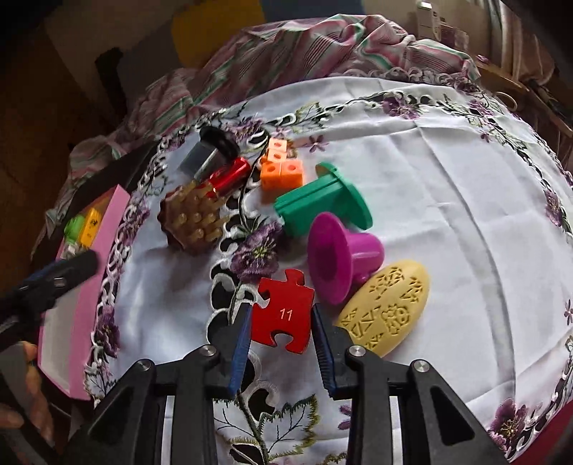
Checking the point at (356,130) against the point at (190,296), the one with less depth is the point at (190,296).
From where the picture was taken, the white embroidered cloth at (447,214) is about 154 millimeters away.
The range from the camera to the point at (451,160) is 177 millimeters.
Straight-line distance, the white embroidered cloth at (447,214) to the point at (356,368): 166 millimeters.
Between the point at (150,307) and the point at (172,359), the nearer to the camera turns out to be the point at (172,359).
